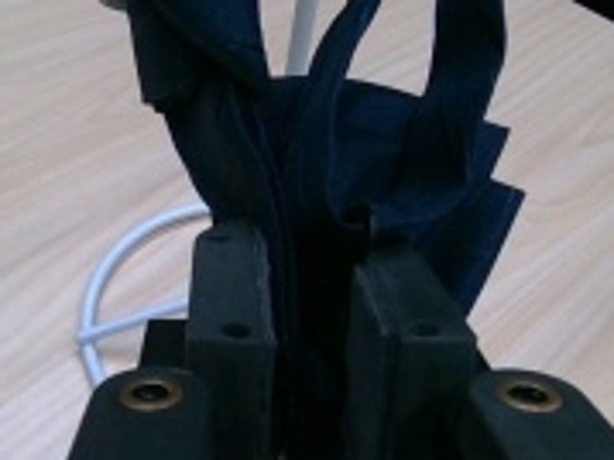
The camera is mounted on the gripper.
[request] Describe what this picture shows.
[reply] A dark blue fabric item with straps is in front of two black gripper jaws, with a white wire stand and a light wood-grain surface behind it.
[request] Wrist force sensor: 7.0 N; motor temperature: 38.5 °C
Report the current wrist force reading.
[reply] The wrist force sensor reads 7.0 N.
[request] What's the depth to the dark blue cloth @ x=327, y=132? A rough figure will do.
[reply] Approx. 113 mm.
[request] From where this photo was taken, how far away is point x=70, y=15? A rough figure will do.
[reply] Approx. 438 mm.
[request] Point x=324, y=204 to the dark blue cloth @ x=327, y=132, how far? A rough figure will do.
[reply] Approx. 11 mm.
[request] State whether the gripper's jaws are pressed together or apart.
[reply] Apart, with a gap between
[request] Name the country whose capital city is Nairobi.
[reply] Kenya
